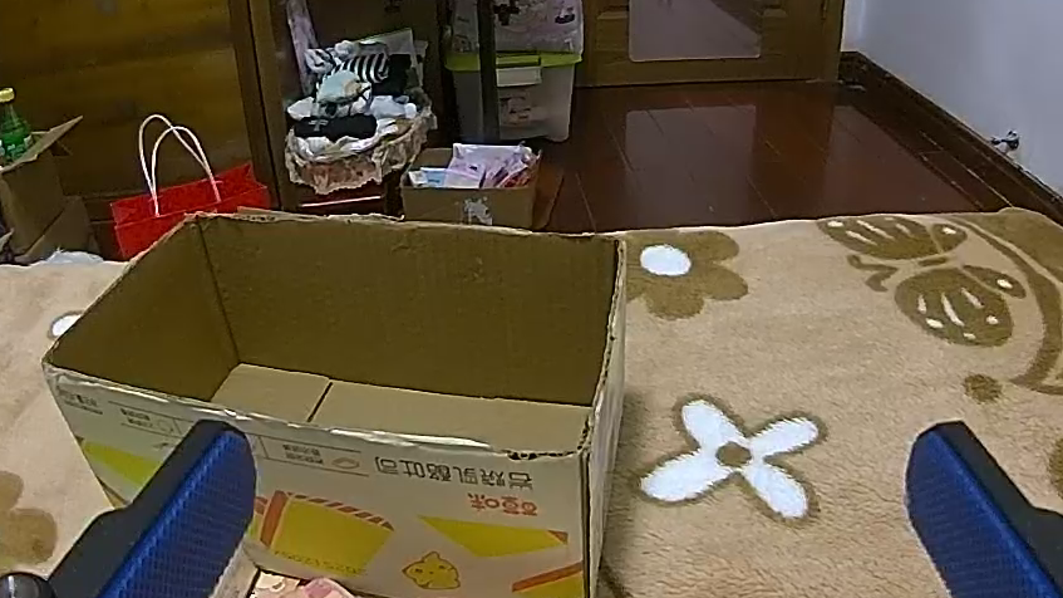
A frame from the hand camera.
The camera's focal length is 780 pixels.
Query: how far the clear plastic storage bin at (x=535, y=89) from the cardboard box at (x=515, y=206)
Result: From the clear plastic storage bin at (x=535, y=89) to the cardboard box at (x=515, y=206) it is 409 mm.
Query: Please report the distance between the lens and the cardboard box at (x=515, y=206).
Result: From where the picture was taken, the cardboard box at (x=515, y=206) is about 1384 mm away.
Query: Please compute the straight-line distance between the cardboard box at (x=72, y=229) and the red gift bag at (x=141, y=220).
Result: Taking depth into account, the cardboard box at (x=72, y=229) and the red gift bag at (x=141, y=220) are 437 mm apart.
